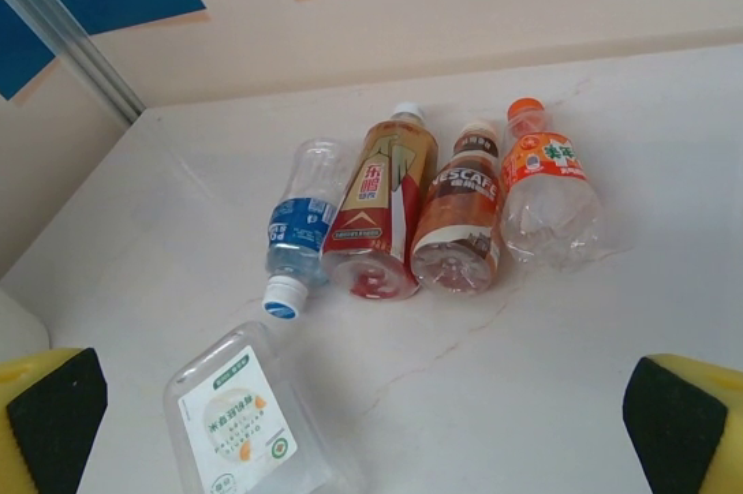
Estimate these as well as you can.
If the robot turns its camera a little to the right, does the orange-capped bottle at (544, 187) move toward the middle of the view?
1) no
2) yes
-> 2) yes
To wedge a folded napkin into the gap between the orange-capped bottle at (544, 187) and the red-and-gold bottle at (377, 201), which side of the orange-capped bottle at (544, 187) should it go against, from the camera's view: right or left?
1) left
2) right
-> 1) left
